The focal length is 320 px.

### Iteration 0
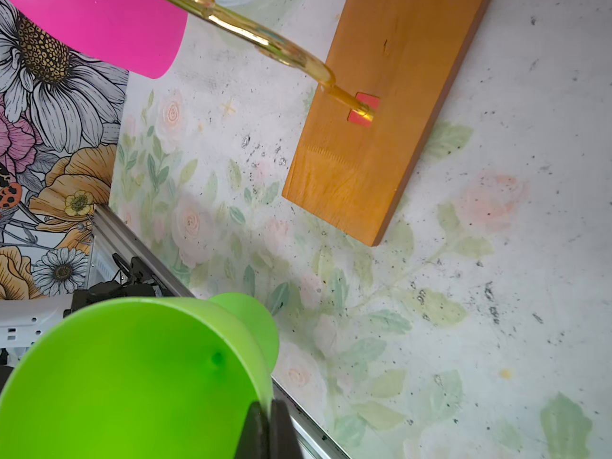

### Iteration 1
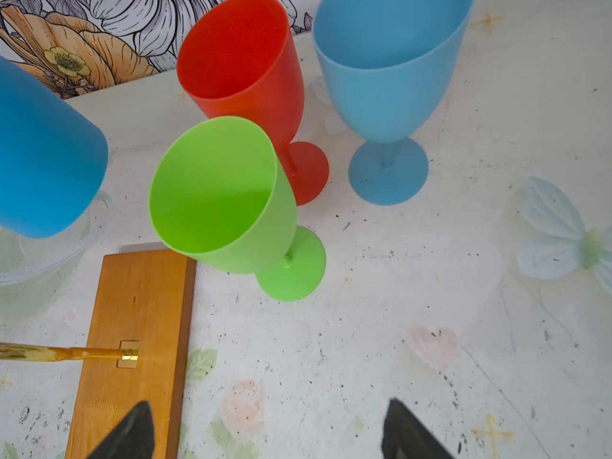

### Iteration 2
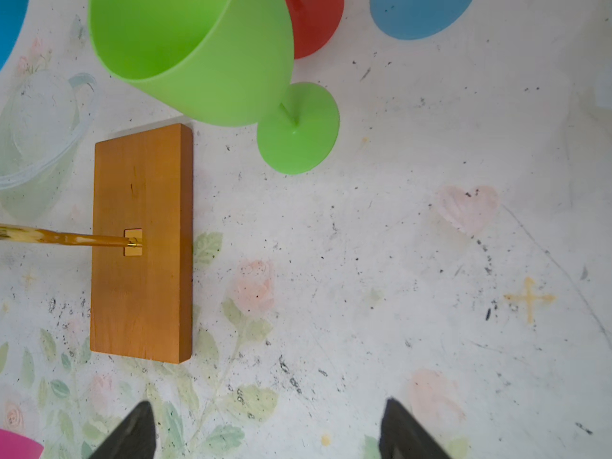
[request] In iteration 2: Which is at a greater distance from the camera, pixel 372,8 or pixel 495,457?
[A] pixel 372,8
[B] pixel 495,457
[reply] A
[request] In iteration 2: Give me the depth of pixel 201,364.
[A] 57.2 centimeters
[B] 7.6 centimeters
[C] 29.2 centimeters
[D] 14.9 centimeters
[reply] C
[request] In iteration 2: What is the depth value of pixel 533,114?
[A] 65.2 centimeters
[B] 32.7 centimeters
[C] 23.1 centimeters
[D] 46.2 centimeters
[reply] C
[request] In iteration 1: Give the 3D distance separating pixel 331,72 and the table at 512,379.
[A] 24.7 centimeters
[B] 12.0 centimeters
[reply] A
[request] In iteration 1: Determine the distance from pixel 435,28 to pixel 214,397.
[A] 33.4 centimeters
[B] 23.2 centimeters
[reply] A
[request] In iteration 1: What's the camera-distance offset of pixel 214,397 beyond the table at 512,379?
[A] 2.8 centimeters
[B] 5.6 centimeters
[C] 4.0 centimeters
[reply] C
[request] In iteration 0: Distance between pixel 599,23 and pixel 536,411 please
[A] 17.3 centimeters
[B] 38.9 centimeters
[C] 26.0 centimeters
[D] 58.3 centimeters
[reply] C
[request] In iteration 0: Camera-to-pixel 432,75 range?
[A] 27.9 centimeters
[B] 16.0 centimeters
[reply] A
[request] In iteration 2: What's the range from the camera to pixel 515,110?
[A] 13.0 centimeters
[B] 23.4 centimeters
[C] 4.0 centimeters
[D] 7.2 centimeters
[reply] B
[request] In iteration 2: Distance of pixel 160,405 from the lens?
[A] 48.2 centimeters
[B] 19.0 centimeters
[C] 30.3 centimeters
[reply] C
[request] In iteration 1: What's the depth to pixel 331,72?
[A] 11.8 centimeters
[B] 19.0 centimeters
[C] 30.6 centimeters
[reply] B
